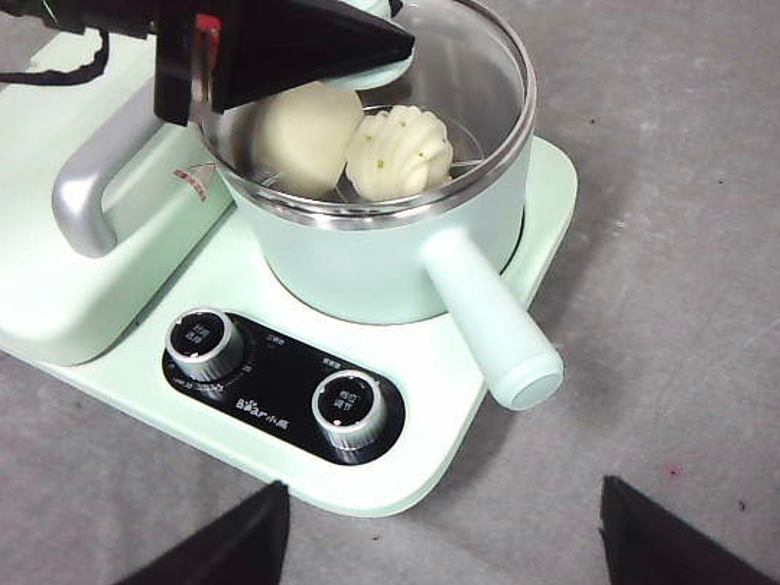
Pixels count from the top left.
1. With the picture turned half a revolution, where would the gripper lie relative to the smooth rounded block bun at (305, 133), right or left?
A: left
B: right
A
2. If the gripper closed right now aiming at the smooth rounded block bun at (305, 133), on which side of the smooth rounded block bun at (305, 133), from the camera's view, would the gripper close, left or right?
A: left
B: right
B
